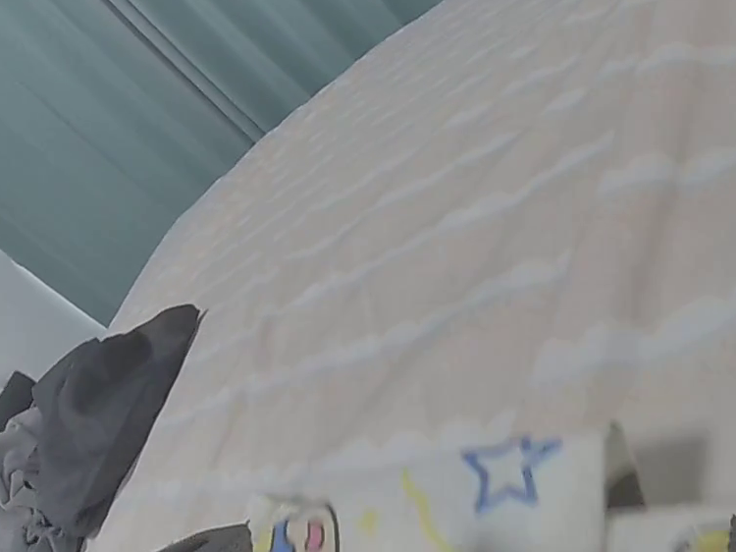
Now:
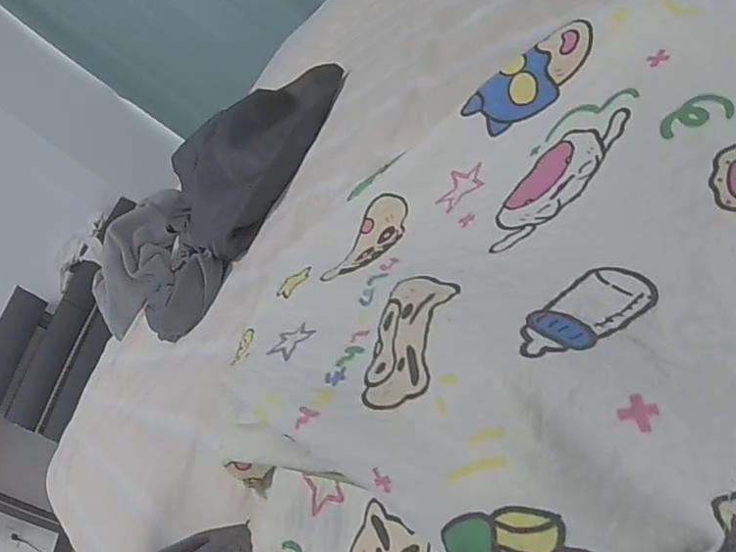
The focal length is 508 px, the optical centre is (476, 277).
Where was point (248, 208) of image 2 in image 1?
[95, 488]
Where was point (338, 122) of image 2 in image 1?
[184, 388]
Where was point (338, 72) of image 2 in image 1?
[192, 314]
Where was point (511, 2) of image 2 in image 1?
[343, 287]
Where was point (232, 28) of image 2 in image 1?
[126, 201]
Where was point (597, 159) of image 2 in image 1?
out of view
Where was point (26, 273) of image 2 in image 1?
out of view
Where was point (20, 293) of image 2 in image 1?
out of view
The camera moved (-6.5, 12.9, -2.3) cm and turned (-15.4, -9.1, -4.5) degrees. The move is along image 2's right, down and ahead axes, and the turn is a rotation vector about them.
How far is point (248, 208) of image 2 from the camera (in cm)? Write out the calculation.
Same point in image 1: (95, 488)
Lens distortion: too large to triangulate
Depth by eye ~ 51.5 cm
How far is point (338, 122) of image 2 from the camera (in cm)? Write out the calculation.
Same point in image 1: (184, 388)
Lens distortion: too large to triangulate
Depth by eye ~ 53.3 cm
